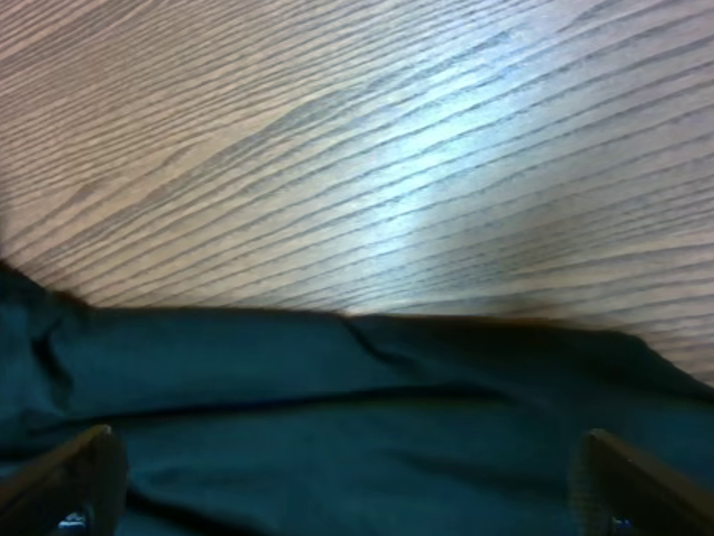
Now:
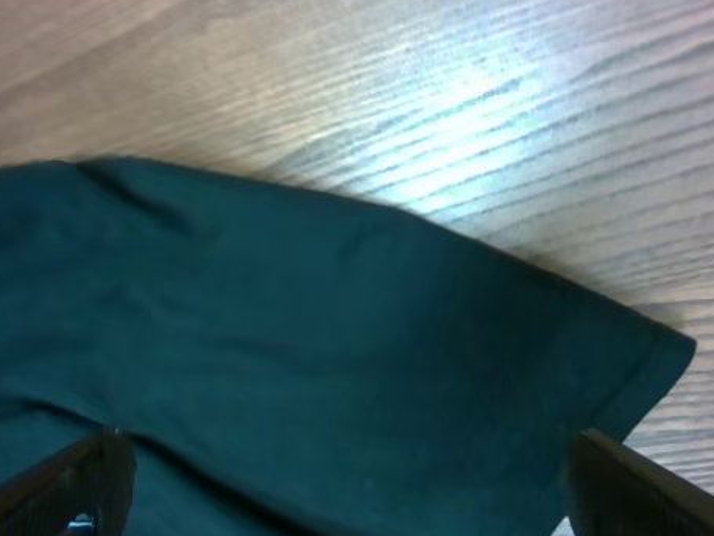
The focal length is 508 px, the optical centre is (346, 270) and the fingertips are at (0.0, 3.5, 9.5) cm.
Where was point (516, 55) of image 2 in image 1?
[505, 6]
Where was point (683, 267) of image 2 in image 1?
[675, 213]
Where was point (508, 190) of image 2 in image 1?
[501, 144]
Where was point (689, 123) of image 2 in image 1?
[680, 68]
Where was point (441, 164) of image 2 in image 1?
[434, 120]
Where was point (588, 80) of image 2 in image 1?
[578, 28]
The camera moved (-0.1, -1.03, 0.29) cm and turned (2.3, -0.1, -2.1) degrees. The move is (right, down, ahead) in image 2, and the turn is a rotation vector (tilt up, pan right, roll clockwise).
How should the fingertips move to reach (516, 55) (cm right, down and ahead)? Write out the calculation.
Same point in image 1: (505, 6)
Lens distortion: small
Without the rotation = (505, 6) rotated by (-2.3, 0.1, 2.1) degrees = (512, 37)
Disparity in y = 37 - 55 = -18 px
Pixels from centre = 37 - 270 = -233 px
Depth = (focal length * move down - pixels from centre * move ahead) / disparity = (508 * (-1.03) - (-233) * 0.29) / (-18) = (-523.24 - (-67.57)) / (-18) = -455.67 / (-18) = 25.3 cm
Right of the camera: about 8.6 cm
Down from the camera: about -10.8 cm
From the fingertips = (right, down, depth) - fingertips = (8.6, -10.8, 25.3) - (0.0, 3.5, 9.5) = (8.6, -14.3, 15.8) cm
Between the fingers? no
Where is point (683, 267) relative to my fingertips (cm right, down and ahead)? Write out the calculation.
Same point in image 1: (675, 213)
Lens distortion: small
Without the rotation = (675, 213) rotated by (-2.3, 0.1, 2.1) degrees = (677, 246)
Disparity in y = 246 - 267 = -21 px
Pixels from centre = 246 - 270 = -24 px
Depth = (focal length * move down - pixels from centre * move ahead) / disparity = (508 * (-1.03) - (-24) * 0.29) / (-21) = (-523.24 - (-6.96)) / (-21) = -516.28 / (-21) = 24.6 cm
Right of the camera: about 16.5 cm
Down from the camera: about -0.2 cm
From the fingertips = (right, down, depth) - fingertips = (16.5, -0.2, 24.6) - (0.0, 3.5, 9.5) = (16.5, -3.7, 15.1) cm
Between the fingers? no
